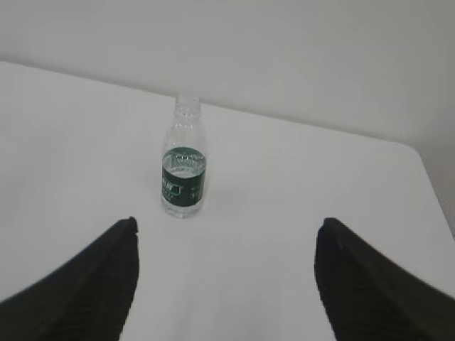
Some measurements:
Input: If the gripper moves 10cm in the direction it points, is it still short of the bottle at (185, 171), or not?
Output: yes
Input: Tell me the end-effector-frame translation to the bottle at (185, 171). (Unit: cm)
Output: 4.6 left, 12.2 down, 29.1 forward
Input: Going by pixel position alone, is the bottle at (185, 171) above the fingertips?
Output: yes
